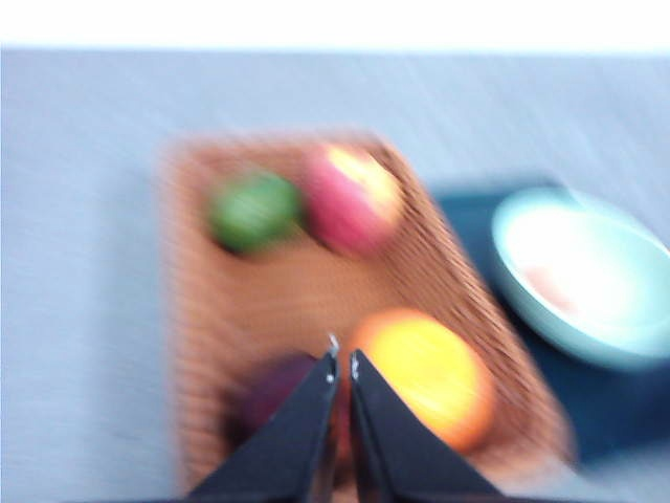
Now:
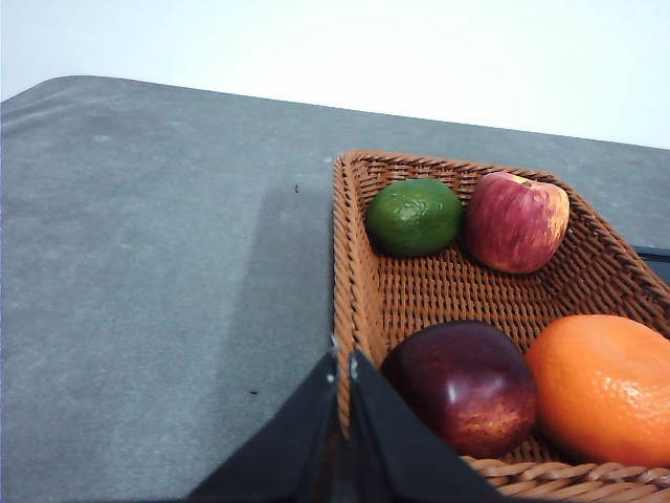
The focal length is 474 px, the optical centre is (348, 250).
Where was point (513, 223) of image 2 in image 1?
[350, 216]
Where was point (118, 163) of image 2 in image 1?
out of view
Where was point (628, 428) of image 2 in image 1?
hidden
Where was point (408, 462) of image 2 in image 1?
on the gripper
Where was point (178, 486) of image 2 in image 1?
out of view
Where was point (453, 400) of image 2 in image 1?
hidden
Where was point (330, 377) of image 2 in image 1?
on the gripper
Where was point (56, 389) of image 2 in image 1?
out of view
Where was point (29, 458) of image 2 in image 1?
out of view
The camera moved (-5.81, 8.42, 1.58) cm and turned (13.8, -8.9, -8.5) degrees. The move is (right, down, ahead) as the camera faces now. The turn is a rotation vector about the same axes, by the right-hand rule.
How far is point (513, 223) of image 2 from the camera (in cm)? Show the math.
Match in image 1: (350, 216)
Lens distortion: small
Without the rotation = (350, 216) rotated by (-13.8, 8.9, 8.5) degrees = (421, 337)
Disparity in y = 337 - 223 = 114 px
Pixels from centre = 337 - 250 = 87 px
Depth = (focal length * move down - pixels from centre * move ahead) / disparity = (474 * 8.42 - 87 * 1.58) / 114 = (3991.08 - 137.46) / 114 = 3853.62 / 114 = 33.8 cm
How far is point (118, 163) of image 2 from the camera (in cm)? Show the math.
Match in image 1: out of view, so can't triangulate
Estimated depth: about 45.8 cm
